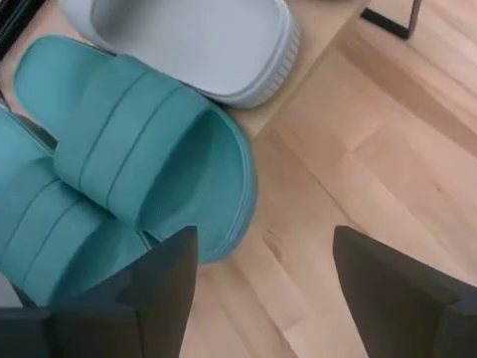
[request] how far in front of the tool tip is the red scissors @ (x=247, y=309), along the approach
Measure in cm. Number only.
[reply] not in view
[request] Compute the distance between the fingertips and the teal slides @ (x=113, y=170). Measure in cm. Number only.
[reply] 13.6
